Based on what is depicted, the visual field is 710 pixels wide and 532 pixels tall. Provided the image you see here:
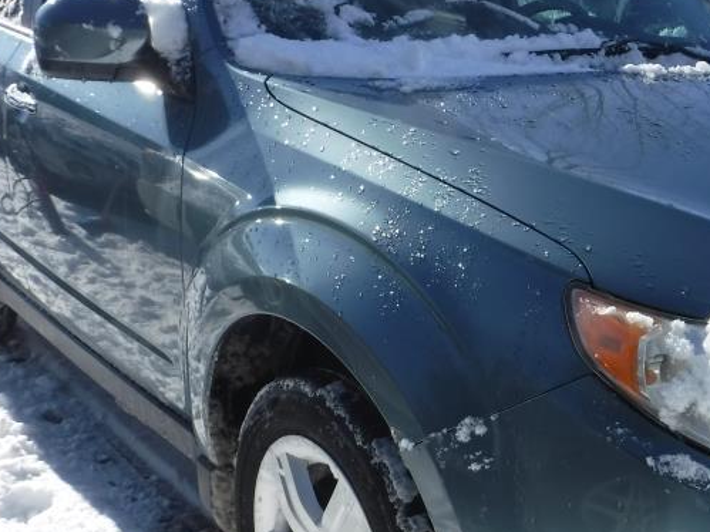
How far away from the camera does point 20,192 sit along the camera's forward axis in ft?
11.7

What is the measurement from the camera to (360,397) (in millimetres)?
2167

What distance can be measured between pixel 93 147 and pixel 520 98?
108cm

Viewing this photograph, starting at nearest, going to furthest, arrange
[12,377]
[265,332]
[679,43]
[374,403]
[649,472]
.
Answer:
[649,472], [374,403], [265,332], [679,43], [12,377]

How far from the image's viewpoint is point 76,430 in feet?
13.1

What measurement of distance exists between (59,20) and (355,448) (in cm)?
115

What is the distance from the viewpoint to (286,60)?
2.59 meters

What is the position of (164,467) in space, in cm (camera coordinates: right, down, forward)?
(-46, 49, 299)

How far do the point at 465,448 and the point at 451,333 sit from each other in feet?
0.59

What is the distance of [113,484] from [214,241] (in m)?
1.37

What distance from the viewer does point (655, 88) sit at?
262 cm

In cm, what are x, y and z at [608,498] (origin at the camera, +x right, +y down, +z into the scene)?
(36, 33, 171)

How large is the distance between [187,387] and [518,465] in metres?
1.12

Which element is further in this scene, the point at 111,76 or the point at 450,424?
the point at 111,76

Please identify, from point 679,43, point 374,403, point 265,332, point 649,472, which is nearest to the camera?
point 649,472

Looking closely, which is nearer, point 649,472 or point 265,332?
point 649,472

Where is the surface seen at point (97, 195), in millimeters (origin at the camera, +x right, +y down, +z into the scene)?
(-607, -163, 2999)

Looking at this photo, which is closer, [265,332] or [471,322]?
[471,322]

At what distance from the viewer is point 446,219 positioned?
1999 mm

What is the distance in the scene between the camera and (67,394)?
4.29 m

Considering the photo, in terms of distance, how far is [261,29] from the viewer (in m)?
2.68

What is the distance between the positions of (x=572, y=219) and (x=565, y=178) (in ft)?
0.43

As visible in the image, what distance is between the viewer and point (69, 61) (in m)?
2.74
